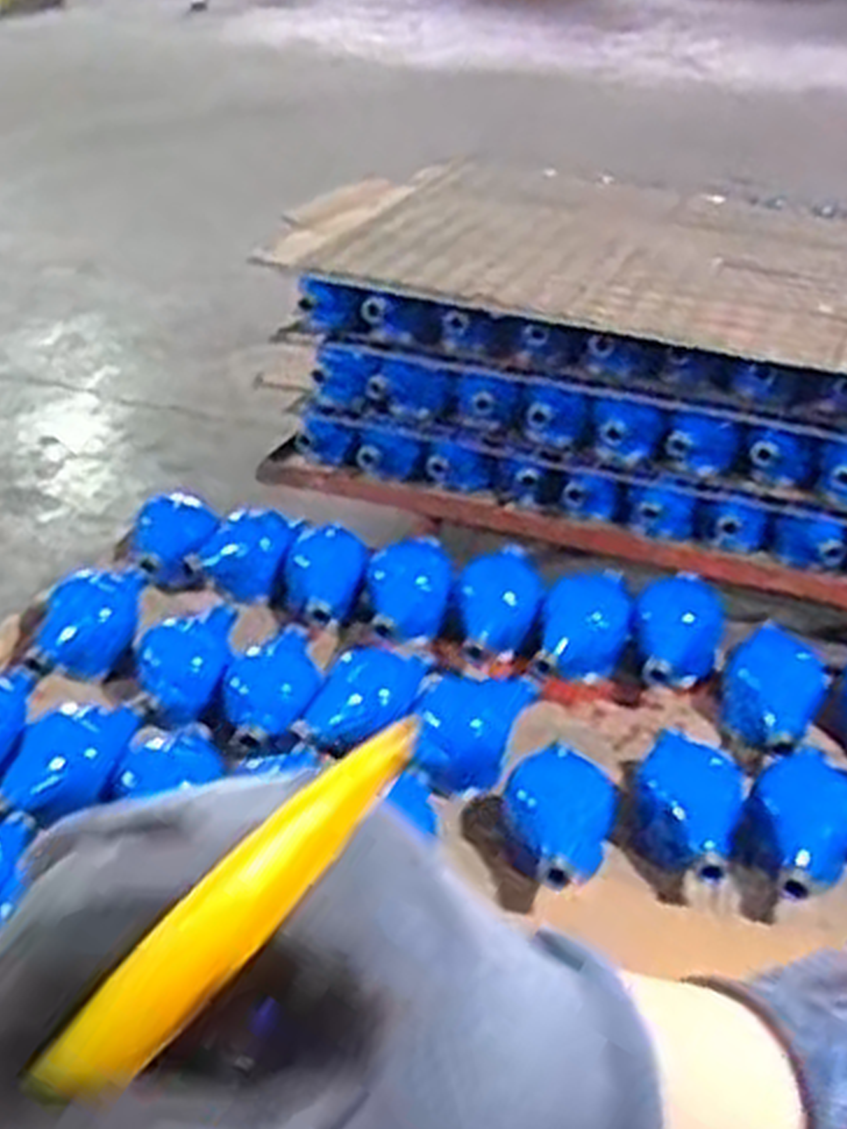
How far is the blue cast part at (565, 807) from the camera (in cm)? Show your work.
Edge pixels: (557, 743), (557, 889)
Physical size: about 11.8 cm
Size in pixels = 889 - 743 = 146 px
Focal length: about 1340 px
Distance from the camera = focal length * physical size / size in pixels = 1340 * 11.8 / 146 = 108.3 cm
